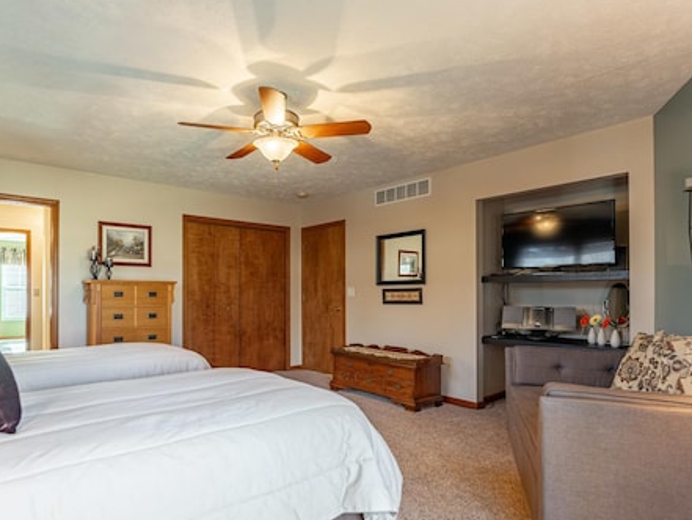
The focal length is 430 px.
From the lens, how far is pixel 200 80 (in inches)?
101

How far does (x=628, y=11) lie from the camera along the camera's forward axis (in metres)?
2.19

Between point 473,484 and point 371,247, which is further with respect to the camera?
point 371,247

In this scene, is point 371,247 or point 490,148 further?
point 371,247

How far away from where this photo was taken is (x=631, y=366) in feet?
8.10

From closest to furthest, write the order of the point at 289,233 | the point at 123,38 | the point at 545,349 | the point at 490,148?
the point at 123,38
the point at 545,349
the point at 490,148
the point at 289,233

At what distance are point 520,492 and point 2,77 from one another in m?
3.85

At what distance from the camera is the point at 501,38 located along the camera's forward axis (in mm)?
2343

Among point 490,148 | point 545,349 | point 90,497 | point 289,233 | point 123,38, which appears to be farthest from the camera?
point 289,233

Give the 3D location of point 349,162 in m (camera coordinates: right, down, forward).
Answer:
(0.01, -0.94, 4.31)

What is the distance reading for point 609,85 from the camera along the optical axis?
2924 millimetres

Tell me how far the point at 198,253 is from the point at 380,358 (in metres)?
2.61

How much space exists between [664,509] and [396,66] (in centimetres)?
234

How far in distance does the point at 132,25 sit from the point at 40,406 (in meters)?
1.75

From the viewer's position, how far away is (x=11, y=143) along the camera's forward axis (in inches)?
137

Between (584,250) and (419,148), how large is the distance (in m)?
1.63

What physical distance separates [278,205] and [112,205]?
220 centimetres

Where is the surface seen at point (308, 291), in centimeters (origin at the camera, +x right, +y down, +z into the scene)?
(-57, 46, 617)

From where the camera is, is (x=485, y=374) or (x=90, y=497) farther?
(x=485, y=374)

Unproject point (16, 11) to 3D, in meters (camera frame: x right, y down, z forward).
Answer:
(-1.50, -1.12, 1.89)

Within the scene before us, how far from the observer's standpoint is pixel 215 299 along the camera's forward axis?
5.42 meters

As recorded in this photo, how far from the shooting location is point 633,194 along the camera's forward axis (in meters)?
3.54

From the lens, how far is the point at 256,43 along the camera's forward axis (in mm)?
2220
